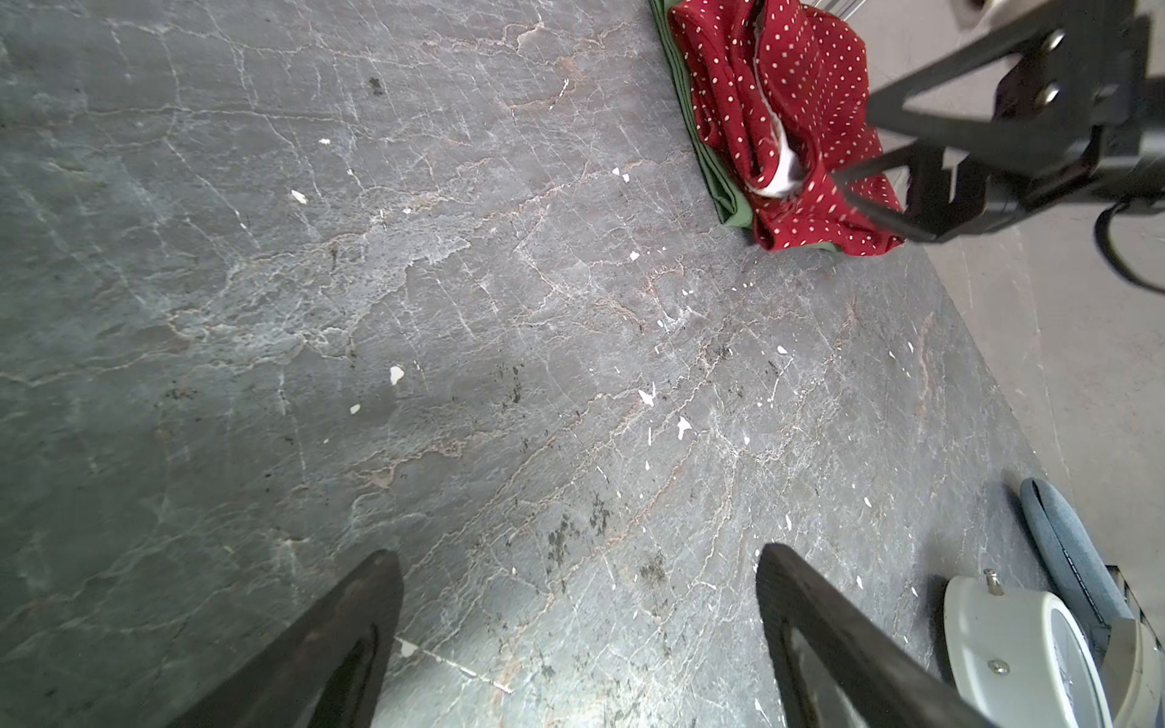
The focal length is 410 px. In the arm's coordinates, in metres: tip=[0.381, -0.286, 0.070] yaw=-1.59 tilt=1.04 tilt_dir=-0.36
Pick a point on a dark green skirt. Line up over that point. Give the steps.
Dark green skirt: pixel (732, 204)
Going straight down, the gripper lands at: (501, 578)
Offset right in the image: about 0.134 m
Offset up in the image: about 0.207 m
Image right, in the arm's axes = (cos(yaw), sin(yaw)) = (cos(-1.59), sin(-1.59)) = (-0.019, -1.000)
Image up, in the arm's axes = (-sin(yaw), cos(yaw)) = (1.000, -0.019)
Move = offset right * image right + offset up * image up = 0.134 * (-0.019, -1.000) + 0.207 * (1.000, -0.019) = (0.204, -0.138) m
Target = tip + move = (0.381, -0.286) + (0.204, -0.138) = (0.585, -0.424) m
Length of the move = sqrt(0.204^2 + (-0.138)^2) = 0.246 m
Already lined up (within 0.02 m)? 0.246 >= 0.02, so no
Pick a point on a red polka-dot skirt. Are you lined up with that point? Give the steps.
Red polka-dot skirt: pixel (813, 82)
Going straight down, the gripper lands at: (501, 578)
Offset right in the image: about 0.193 m
Offset up in the image: about 0.310 m
Image right, in the arm's axes = (cos(yaw), sin(yaw)) = (cos(-1.59), sin(-1.59)) = (-0.019, -1.000)
Image up, in the arm's axes = (-sin(yaw), cos(yaw)) = (1.000, -0.019)
Move = offset right * image right + offset up * image up = 0.193 * (-0.019, -1.000) + 0.310 * (1.000, -0.019) = (0.306, -0.199) m
Target = tip + move = (0.381, -0.286) + (0.306, -0.199) = (0.687, -0.485) m
Length of the move = sqrt(0.306^2 + (-0.199)^2) = 0.365 m
Lined up (within 0.02 m)? 0.365 >= 0.02, so no
